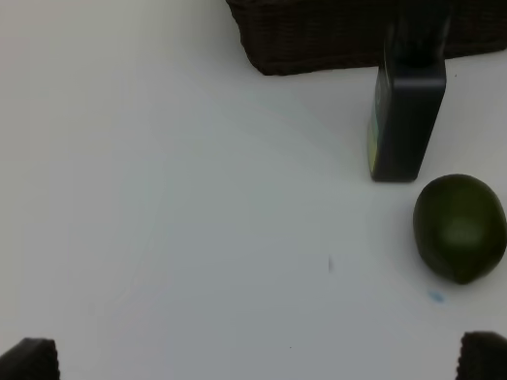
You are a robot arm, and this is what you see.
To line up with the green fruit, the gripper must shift right.
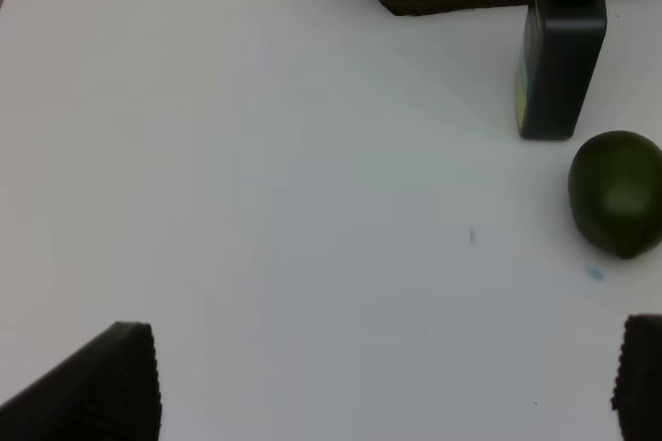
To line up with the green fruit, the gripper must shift right.
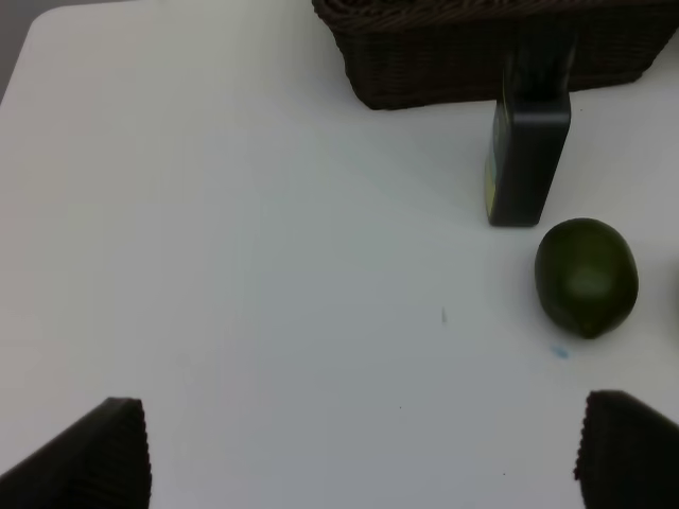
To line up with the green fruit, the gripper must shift right.
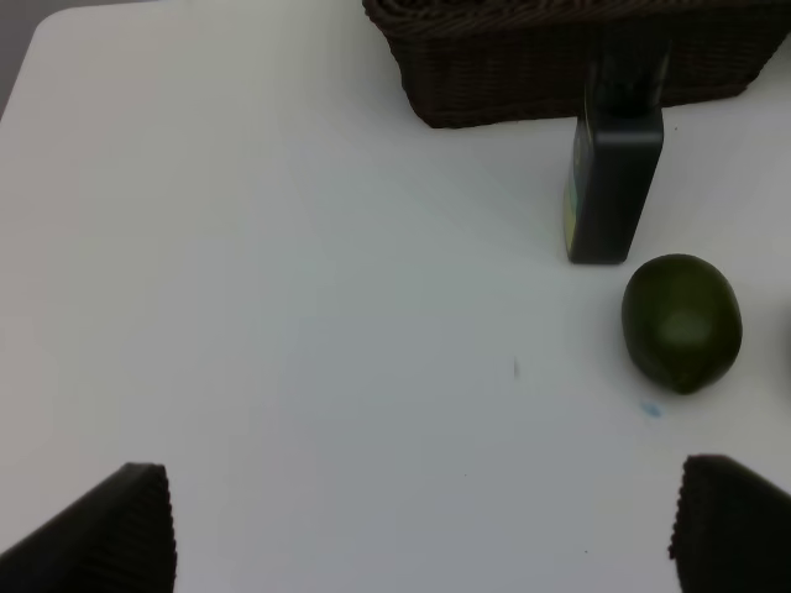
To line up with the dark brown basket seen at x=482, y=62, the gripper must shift right.
